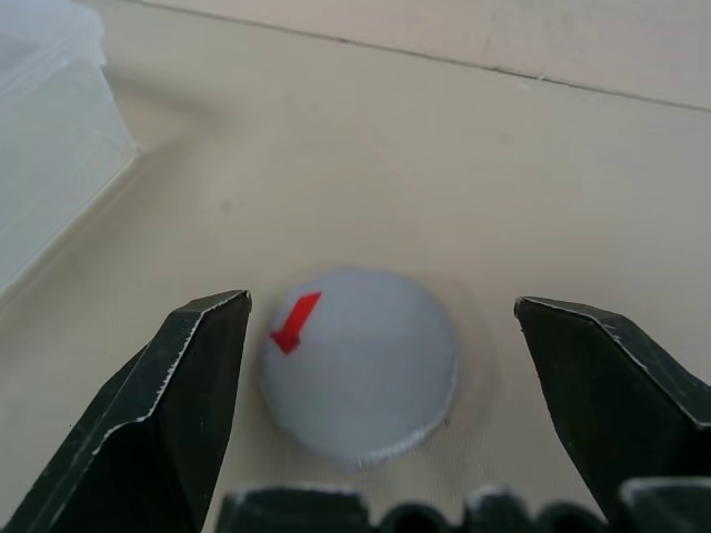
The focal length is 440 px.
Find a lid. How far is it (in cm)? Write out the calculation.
Location: (359, 361)
Endpoints: (261, 361), (458, 371)
Span in pixels = √((458 − 261)² + (371 − 361)²) = 197 px
Actual span ≈ 4.5 cm
Depth = focal length × actual span ÷ span in pixels = 440 × 4.5 ÷ 197 = 10.1 cm
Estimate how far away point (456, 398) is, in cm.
10.2
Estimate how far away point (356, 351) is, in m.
0.097
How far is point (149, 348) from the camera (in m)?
0.067
